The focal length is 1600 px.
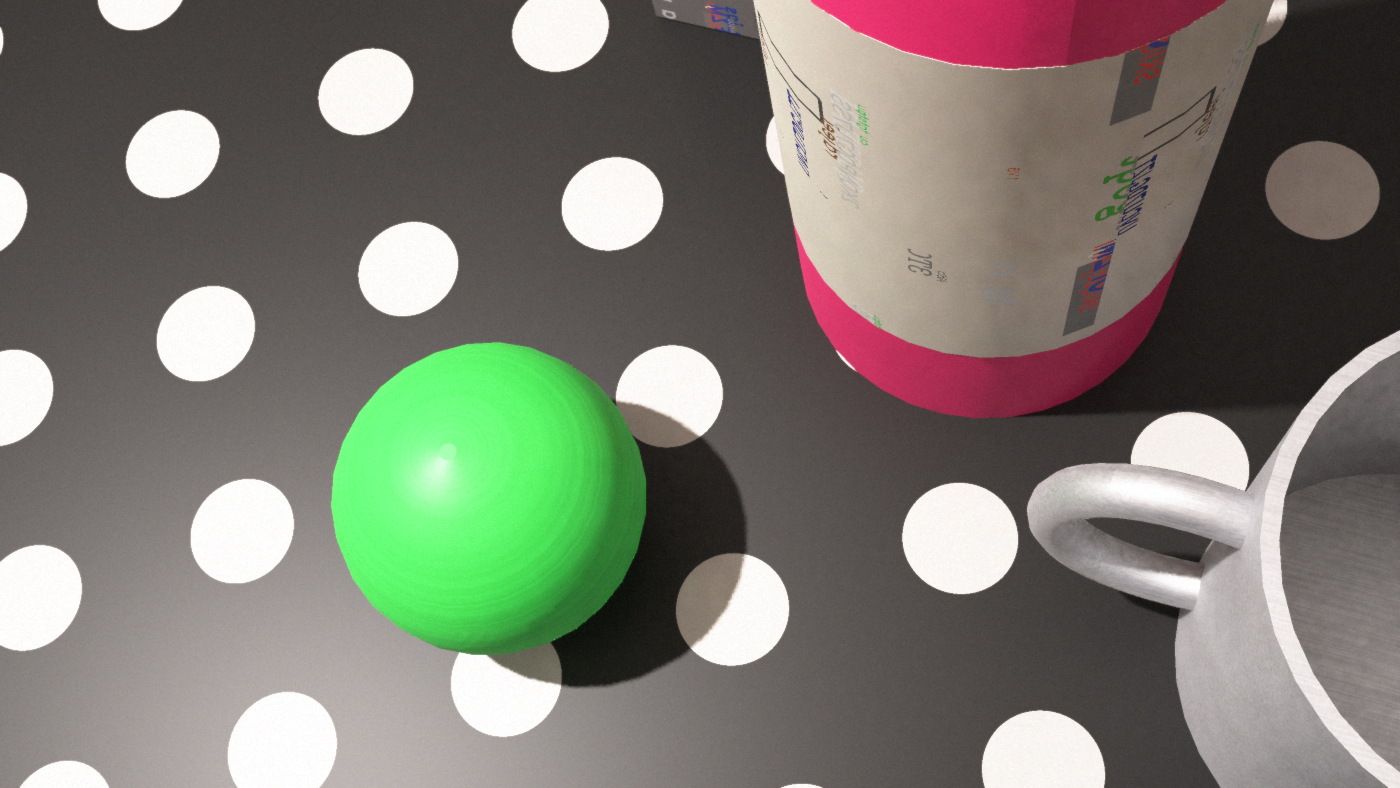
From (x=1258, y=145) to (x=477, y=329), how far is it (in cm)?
19.4

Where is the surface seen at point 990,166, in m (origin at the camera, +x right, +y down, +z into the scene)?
(0.046, -0.036, 0.253)

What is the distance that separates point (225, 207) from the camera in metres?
0.415

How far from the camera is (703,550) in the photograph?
36.8 centimetres

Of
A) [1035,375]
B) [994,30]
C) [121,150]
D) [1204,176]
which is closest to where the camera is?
[994,30]

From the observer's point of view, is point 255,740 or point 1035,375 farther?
point 255,740

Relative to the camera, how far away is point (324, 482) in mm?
386

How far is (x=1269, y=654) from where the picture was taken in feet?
0.855

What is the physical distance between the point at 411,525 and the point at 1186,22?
0.563 ft

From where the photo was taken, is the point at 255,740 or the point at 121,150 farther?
the point at 121,150

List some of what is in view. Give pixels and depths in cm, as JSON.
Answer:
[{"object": "mug", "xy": [1239, 592], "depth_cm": 27.5}]

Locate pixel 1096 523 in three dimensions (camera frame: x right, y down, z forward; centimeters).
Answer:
(8.9, 2.9, 35.8)

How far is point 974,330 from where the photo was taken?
12.55 inches

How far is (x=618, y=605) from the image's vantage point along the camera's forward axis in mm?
366

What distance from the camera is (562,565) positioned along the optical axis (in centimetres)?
31.7

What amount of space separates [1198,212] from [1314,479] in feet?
0.236

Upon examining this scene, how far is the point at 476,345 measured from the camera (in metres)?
0.338
